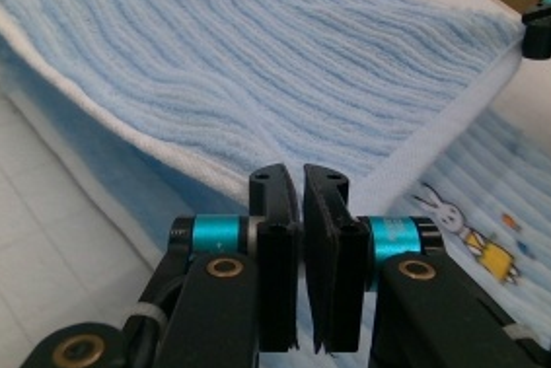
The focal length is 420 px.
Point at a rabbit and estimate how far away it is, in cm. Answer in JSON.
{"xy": [491, 256], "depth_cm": 20.3}
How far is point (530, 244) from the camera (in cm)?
21.9
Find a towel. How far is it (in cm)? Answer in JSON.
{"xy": [197, 65], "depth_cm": 21.0}
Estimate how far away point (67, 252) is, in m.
0.136
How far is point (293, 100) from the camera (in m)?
0.217
